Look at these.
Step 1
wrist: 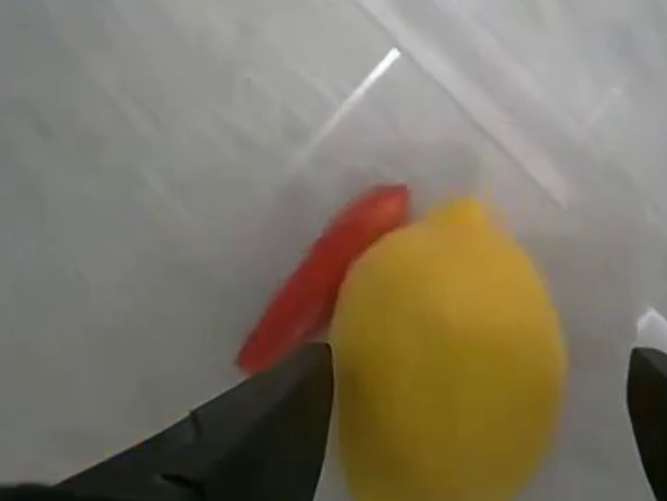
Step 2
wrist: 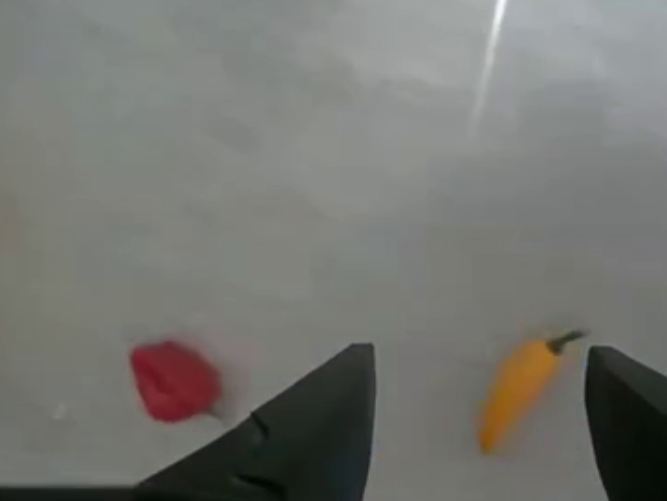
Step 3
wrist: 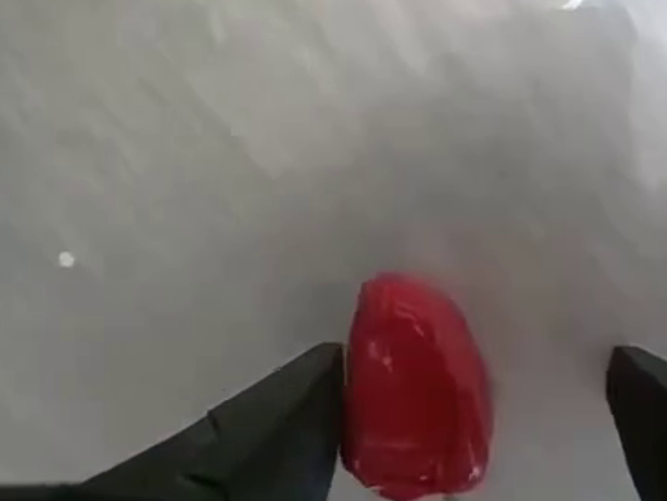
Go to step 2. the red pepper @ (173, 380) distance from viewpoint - 25.8 centimeters.
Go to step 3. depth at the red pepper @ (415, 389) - 9.1 centimeters.
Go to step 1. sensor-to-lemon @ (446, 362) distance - 10.3 centimeters.
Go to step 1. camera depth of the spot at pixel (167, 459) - 6.5 centimeters.
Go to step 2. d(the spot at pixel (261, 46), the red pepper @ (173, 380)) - 13.9 centimeters.
